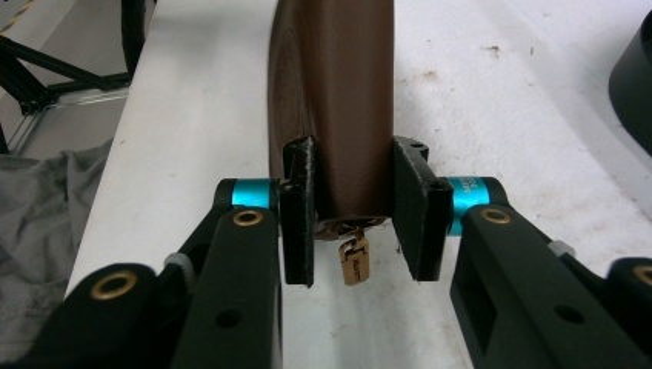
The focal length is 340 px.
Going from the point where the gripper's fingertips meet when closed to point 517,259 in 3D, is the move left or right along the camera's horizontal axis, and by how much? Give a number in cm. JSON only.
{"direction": "right", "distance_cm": 2.7}

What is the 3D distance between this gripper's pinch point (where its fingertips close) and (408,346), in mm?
59

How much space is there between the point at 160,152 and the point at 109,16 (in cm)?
240.1

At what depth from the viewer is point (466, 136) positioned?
18.0 centimetres

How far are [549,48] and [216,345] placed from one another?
25.8cm

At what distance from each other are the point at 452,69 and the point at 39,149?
1.683 metres

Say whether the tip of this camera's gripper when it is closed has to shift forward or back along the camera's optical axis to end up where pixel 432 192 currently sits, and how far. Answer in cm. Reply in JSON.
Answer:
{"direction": "back", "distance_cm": 3.2}

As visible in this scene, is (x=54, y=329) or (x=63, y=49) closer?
(x=54, y=329)

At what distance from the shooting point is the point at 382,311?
0.432 ft

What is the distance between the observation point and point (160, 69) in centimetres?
25.8

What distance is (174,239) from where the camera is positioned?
164 mm

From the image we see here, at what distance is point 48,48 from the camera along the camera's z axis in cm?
185.6

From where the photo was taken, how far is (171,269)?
6.8 cm

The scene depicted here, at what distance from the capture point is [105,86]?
4.995ft

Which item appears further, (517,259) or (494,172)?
(494,172)

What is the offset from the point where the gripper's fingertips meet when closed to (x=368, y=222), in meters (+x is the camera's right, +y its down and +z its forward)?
(0.005, 0.006, -0.002)

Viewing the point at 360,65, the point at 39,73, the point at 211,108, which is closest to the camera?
the point at 360,65

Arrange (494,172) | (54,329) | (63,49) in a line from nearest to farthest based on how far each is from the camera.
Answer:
1. (54,329)
2. (494,172)
3. (63,49)

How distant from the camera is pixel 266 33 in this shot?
27.0cm

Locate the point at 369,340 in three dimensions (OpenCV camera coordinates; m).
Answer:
(0.017, 0.059, 0.126)

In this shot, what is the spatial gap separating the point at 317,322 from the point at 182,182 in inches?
4.28

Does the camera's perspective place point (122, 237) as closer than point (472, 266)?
No

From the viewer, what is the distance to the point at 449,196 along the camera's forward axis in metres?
0.081

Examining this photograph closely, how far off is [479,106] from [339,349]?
0.151m

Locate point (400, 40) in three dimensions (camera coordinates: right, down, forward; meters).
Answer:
(0.054, -0.103, 0.241)

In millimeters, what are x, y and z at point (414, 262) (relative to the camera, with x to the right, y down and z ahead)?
(24, 21, 89)

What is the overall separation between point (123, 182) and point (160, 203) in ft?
0.107
